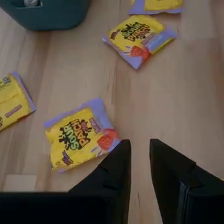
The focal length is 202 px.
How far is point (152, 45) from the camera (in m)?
0.271
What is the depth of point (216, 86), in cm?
24.3
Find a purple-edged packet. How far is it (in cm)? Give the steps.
Pixel: (81, 133)
Opposite edges: (50, 149), (109, 121)
Span in the image = √((109 - 50)² + (149 - 121)²) = 65 px
True span ≈ 7.7 cm
Depth = focal length · true span / span in the image = 202 · 7.7 / 65 = 23.9 cm
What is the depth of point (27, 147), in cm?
26.0
